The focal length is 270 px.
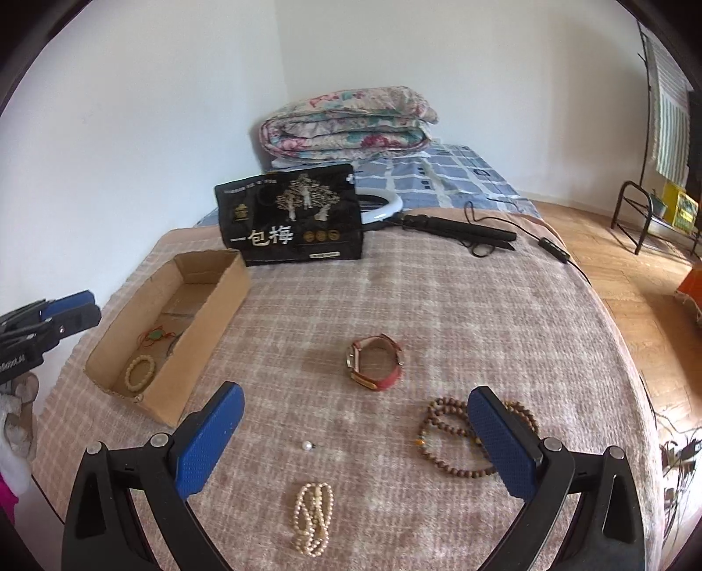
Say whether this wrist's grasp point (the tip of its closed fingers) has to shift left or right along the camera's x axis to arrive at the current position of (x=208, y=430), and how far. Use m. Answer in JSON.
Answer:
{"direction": "left", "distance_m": 0.051}

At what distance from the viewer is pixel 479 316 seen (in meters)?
0.307

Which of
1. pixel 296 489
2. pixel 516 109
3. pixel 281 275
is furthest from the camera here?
pixel 516 109

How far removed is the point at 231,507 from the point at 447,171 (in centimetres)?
103.9

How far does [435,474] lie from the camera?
18.6 cm

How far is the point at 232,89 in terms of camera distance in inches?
29.67

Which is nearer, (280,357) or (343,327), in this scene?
(280,357)

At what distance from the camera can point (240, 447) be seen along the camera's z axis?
0.715 feet

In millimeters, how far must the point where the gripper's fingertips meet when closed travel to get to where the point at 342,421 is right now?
127

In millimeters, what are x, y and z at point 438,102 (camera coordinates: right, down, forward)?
(481, -1136, 1146)

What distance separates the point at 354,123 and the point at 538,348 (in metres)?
1.063

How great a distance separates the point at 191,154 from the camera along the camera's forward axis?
2.164 feet

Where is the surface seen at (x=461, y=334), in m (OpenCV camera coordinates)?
(0.123, 0.033, 0.289)

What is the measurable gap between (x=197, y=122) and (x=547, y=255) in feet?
3.451

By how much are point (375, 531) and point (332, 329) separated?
22.6 cm

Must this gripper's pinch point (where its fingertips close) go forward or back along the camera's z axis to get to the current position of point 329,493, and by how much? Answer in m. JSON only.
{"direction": "forward", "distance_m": 0.054}

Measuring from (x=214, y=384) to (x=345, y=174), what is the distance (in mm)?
328

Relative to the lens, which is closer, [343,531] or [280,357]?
[343,531]

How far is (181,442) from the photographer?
6.5 cm

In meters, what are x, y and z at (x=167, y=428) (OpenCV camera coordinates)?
(-0.211, 0.139, 0.231)

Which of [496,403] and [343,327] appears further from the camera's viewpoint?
[343,327]

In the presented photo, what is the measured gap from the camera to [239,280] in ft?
1.187

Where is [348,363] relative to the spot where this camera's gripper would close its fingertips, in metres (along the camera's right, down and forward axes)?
(-0.006, 0.020, 0.127)

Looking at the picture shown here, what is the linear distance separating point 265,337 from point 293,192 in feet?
0.714

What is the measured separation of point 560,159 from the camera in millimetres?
1156

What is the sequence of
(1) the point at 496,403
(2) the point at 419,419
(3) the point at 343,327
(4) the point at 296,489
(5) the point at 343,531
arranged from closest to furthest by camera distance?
(1) the point at 496,403 < (5) the point at 343,531 < (4) the point at 296,489 < (2) the point at 419,419 < (3) the point at 343,327

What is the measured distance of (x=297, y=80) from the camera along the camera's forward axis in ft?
3.747
